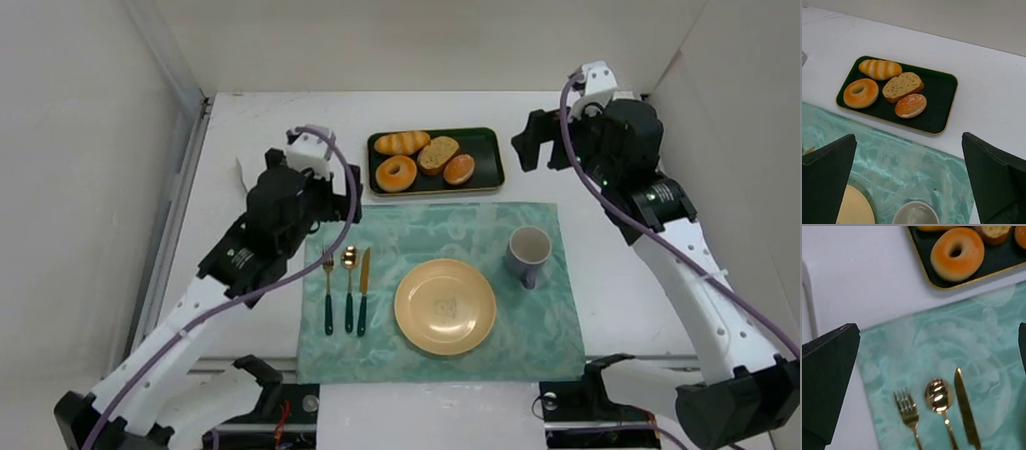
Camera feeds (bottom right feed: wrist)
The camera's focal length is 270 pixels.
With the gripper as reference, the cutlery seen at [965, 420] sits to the right.
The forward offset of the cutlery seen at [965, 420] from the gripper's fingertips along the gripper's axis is 0.9 in.
